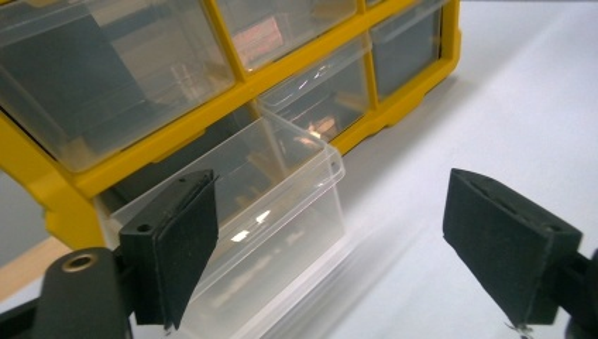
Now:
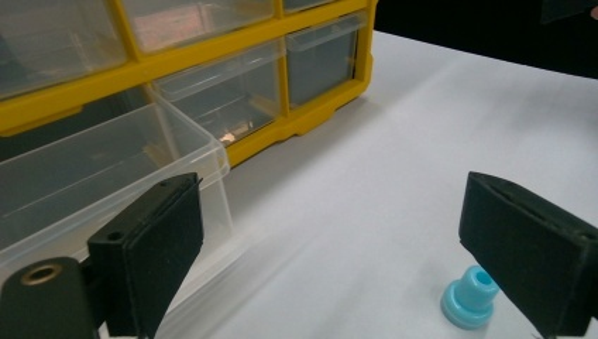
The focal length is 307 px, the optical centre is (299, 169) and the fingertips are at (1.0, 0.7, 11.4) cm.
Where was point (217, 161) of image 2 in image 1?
[333, 166]
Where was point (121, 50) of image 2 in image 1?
[230, 73]
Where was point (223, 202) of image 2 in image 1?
[336, 203]
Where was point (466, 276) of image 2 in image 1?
out of view
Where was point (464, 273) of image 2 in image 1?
out of view
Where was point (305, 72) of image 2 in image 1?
[390, 62]
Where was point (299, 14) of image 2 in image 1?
[382, 4]
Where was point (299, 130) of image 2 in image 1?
[390, 121]
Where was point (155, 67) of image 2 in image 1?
[259, 83]
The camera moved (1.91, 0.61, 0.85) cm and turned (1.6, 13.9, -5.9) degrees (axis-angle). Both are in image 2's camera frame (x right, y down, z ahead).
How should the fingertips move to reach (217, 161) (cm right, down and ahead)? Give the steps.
Match in image 1: (333, 166)
Lens distortion: small
With the camera's turn undone = (333, 166) rotated by (-1.6, -13.9, 5.9) degrees = (258, 174)
Shift in x = 258 - 217 = 41 px
Pixels from centre = 258 - 299 = -41 px
Depth = (focal length × move right - pixels from centre × move ahead) / shift = (307 × 1.91 - (-41) × 0.85) / 41 = (586.37 - (-34.85)) / 41 = 621.22 / 41 = 15.2 cm
Right of the camera = (x - centre x) × depth / focal length = (217 - 299) × 15.2 / 307 = -4.1 cm
Down from the camera = (y - centre y) × depth / focal length = (161 - 169) × 15.2 / 307 = -0.4 cm
From the fingertips = (right, down, depth) - fingertips = (-4.1, -0.4, 15.2) - (1.0, 0.7, 11.4) = (-5.1, -1.1, 3.8) cm
If I closed now, would that point be between the fingertips? no
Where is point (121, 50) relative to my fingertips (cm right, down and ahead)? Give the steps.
Match in image 1: (230, 73)
Lens distortion: small
With the camera's turn undone = (230, 73) rotated by (-1.6, -13.9, 5.9) degrees = (158, 63)
Shift in x = 158 - 121 = 37 px
Pixels from centre = 158 - 299 = -141 px
Depth = (focal length × move right - pixels from centre × move ahead) / shift = (307 × 1.91 - (-141) × 0.85) / 37 = (586.37 - (-119.85)) / 37 = 706.22 / 37 = 19.1 cm
Right of the camera ≈ -11.2 cm
Down from the camera ≈ -7.5 cm
From the fingertips = (right, down, depth) - fingertips = (-11.2, -7.5, 19.1) - (1.0, 0.7, 11.4) = (-12.2, -8.2, 7.7) cm
If I closed now, would that point be between the fingertips? no
